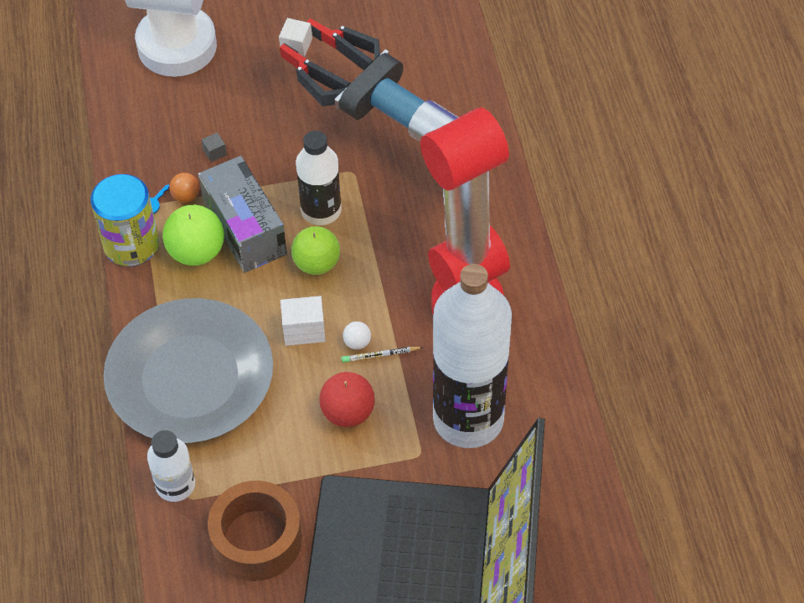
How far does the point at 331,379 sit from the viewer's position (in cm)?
209.6

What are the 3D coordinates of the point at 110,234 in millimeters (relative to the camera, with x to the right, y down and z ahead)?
(-374, -85, 2201)

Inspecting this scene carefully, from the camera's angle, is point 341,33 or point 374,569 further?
point 341,33

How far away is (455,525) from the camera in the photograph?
2.03 metres

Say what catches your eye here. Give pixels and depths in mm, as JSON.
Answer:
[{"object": "ball", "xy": [184, 188], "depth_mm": 2286}, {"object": "box", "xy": [244, 213], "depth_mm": 2219}]

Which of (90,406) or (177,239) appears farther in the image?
(90,406)

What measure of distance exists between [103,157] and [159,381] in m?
0.38

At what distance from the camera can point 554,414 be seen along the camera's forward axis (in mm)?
2129

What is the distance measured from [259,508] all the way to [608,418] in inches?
48.74

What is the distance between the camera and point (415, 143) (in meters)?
2.37

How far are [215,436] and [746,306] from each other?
1.50 metres

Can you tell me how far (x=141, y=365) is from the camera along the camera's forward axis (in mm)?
2169

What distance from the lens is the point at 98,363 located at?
3244 millimetres

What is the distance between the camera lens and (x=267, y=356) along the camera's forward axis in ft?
7.07

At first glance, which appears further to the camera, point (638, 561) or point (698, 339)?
point (698, 339)

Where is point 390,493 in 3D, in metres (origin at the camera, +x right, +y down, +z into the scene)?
(-0.014, 0.230, 2.058)

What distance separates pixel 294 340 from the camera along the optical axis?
85.82 inches

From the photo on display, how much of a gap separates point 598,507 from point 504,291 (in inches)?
12.93
